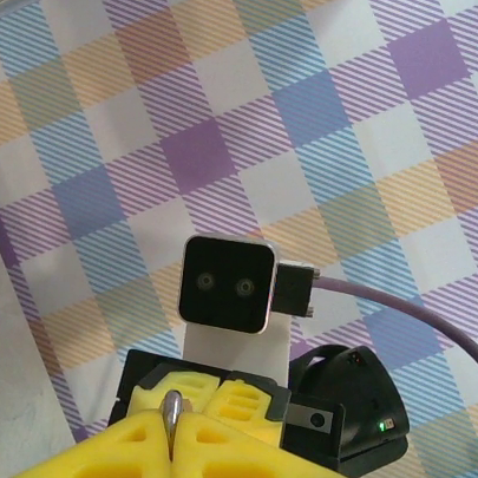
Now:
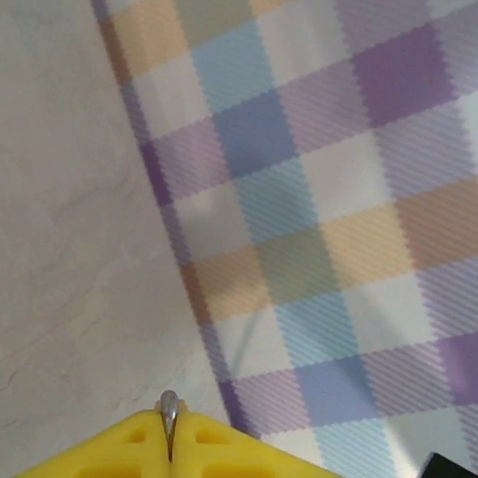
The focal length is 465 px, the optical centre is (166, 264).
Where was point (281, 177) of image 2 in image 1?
[114, 236]
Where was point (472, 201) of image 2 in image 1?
hidden
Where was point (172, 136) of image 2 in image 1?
[16, 204]
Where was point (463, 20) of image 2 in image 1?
[234, 117]
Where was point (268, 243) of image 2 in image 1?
[107, 293]
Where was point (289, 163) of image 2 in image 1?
[119, 224]
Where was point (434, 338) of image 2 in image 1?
hidden
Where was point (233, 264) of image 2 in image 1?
[78, 315]
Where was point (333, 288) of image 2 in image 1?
[165, 327]
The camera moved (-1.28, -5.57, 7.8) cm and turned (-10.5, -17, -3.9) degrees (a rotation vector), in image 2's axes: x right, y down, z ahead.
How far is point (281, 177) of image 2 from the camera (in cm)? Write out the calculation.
Same point in image 1: (114, 236)
Lens distortion: small
Without the rotation = (114, 236) rotated by (10.5, 17, 3.9) degrees = (259, 148)
Disparity in y = 148 - 177 = -29 px
Pixels from centre = 148 - 264 = -116 px
Depth = (focal length · move down - pixels from centre · move ahead) / disparity = (465 · (-5.57) - (-116) · 7.8) / (-29) = (-2590.05 - (-904.8)) / (-29) = -1685.25 / (-29) = 58.1 cm
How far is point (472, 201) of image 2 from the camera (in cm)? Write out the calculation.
Same point in image 1: hidden, so can't triangulate
Estimated depth ≈ 51.5 cm
